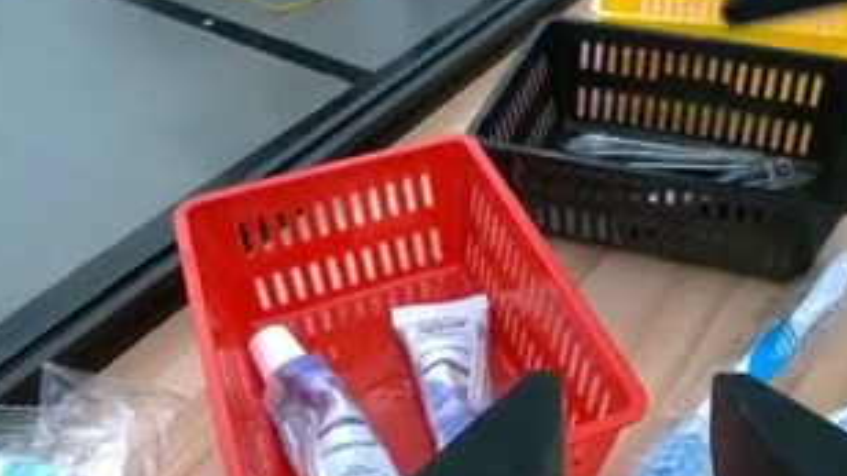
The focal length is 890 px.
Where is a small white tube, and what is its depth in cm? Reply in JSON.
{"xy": [438, 328], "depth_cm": 32.1}
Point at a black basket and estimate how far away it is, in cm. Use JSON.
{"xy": [603, 78], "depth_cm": 43.3}
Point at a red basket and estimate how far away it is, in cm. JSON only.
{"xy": [372, 232], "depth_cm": 34.8}
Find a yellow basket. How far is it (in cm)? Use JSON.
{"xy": [831, 37], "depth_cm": 41.2}
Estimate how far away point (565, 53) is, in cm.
43.0
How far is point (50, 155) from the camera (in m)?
1.855
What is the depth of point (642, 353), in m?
0.339
